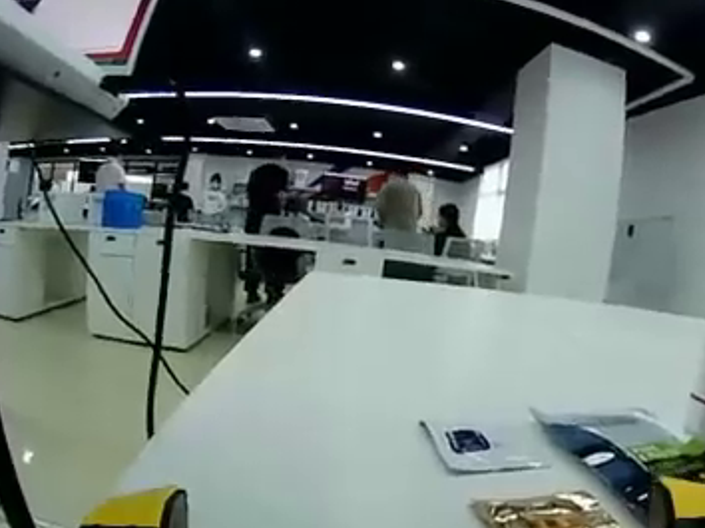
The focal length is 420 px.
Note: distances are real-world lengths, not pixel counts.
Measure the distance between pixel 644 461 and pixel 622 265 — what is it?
367.5cm

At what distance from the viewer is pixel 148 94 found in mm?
4432

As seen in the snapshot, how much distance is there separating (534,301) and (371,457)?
2.787 feet

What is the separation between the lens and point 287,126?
4.765m

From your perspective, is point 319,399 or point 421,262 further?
point 421,262

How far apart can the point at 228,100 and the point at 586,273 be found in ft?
14.114

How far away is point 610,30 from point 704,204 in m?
1.431

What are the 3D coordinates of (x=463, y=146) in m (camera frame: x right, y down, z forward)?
(1.246, -1.380, 4.632)

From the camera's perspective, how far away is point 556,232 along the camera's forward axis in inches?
102.74

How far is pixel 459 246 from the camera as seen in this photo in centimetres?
348.1

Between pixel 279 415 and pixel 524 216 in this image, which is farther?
pixel 524 216

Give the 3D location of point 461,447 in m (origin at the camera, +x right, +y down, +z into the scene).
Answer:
(0.058, 0.101, 0.211)

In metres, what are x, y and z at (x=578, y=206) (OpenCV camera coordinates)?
(1.544, -0.428, 2.594)

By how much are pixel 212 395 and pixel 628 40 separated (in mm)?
3205

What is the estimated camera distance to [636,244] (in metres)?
2.980

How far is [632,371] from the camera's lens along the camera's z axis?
0.380 meters

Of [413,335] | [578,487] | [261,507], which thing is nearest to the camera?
[261,507]

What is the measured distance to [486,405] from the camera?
27.5cm

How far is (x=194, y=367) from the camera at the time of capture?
2182 mm

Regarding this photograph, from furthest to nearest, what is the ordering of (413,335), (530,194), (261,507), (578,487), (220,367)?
(530,194) > (413,335) > (220,367) > (578,487) > (261,507)

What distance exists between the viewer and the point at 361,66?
3914 mm

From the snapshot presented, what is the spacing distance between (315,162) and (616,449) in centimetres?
481.8

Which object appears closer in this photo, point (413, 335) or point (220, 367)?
point (220, 367)
